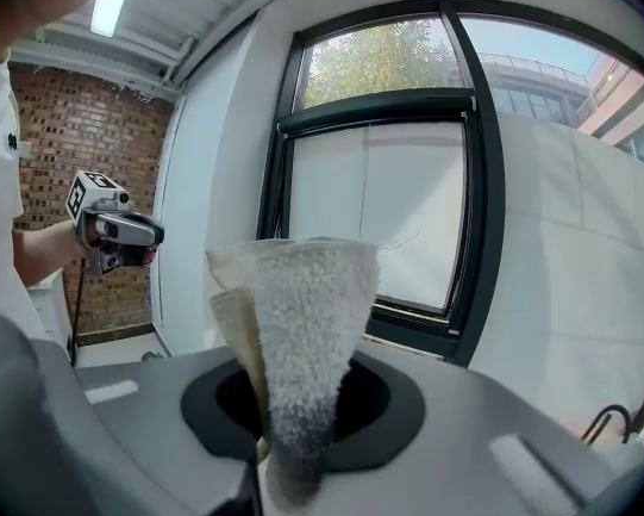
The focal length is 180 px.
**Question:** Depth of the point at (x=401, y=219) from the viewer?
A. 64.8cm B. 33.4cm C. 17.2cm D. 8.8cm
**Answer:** A. 64.8cm

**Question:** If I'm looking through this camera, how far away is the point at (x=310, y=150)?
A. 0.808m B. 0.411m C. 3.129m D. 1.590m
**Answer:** A. 0.808m

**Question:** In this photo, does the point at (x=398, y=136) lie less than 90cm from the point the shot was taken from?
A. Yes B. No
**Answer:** A. Yes

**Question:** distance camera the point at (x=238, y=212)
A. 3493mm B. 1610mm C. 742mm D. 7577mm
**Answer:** C. 742mm

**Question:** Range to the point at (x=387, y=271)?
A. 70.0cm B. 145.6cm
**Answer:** A. 70.0cm

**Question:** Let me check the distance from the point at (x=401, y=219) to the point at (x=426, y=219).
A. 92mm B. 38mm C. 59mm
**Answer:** A. 92mm

